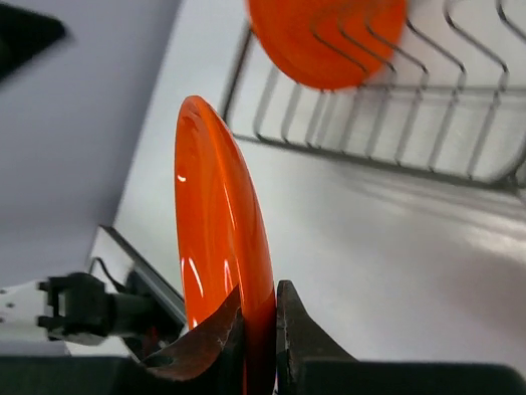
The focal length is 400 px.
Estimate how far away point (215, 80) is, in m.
0.583
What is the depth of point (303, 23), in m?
0.321
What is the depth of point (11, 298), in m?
0.470
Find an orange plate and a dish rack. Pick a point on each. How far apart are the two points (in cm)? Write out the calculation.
Orange plate: pixel (285, 24), depth: about 31.6 cm
Dish rack: pixel (464, 110), depth: about 30.0 cm
Offset in the image plane: about 15.6 cm
Depth offset = 31.6 - 30.0 = 1.6 cm
Distance = sqrt(offset in the image plane^2 + depth offset^2) = sqrt(15.6^2 + 1.6^2) = 15.7 cm
